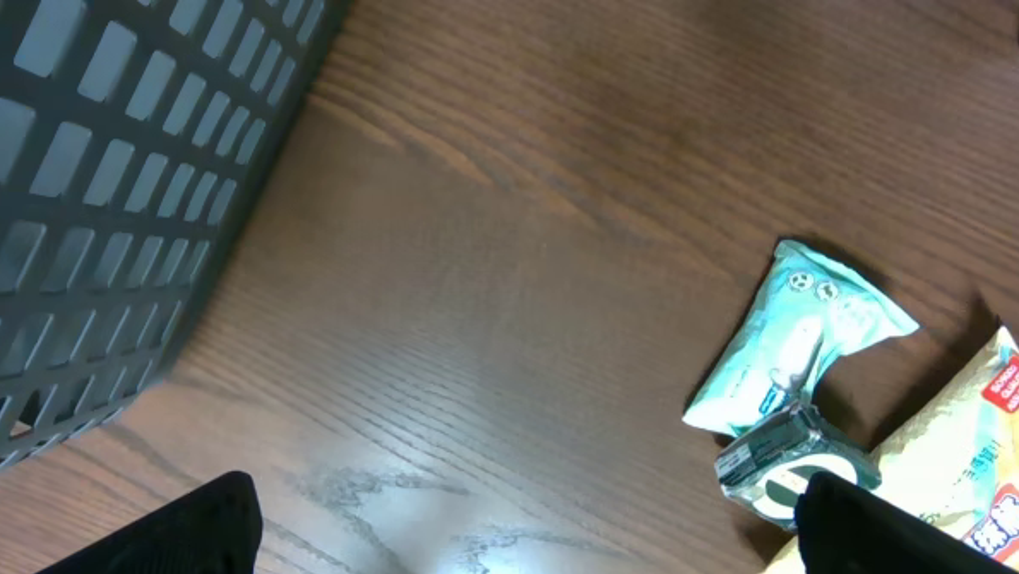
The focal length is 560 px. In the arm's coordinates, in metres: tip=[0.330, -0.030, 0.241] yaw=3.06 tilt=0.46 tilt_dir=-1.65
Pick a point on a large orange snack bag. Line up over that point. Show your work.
Large orange snack bag: at (970, 461)
Going straight down, the gripper lands at: (520, 367)
Error right in the image: about 0.237 m
Error up in the image: about -0.044 m
Image right, in the arm's axes = (cos(yaw), sin(yaw)) = (cos(3.06), sin(3.06)) = (-0.997, 0.082)
Image up, in the arm's axes = (-sin(yaw), cos(yaw)) = (-0.082, -0.997)
Move = error right * image right + error up * image up = 0.237 * (-0.997, 0.082) + (-0.044) * (-0.082, -0.997) = (-0.233, 0.063) m
Target = tip + move = (0.330, -0.030) + (-0.233, 0.063) = (0.097, 0.033) m
Distance to move = sqrt((-0.233)^2 + 0.063^2) = 0.241 m
Lined up already (within 0.02 m)? 0.241 >= 0.02, so no
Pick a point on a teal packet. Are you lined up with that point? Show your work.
Teal packet: at (821, 316)
Going straight down, the gripper lands at: (520, 367)
Error right in the image: about 0.168 m
Error up in the image: about 0.033 m
Image right, in the arm's axes = (cos(yaw), sin(yaw)) = (cos(3.06), sin(3.06)) = (-0.997, 0.082)
Image up, in the arm's axes = (-sin(yaw), cos(yaw)) = (-0.082, -0.997)
Move = error right * image right + error up * image up = 0.168 * (-0.997, 0.082) + 0.033 * (-0.082, -0.997) = (-0.170, -0.019) m
Target = tip + move = (0.330, -0.030) + (-0.170, -0.019) = (0.160, -0.049) m
Distance to move = sqrt((-0.170)^2 + (-0.019)^2) = 0.171 m
Lined up (within 0.02 m)? 0.171 >= 0.02, so no
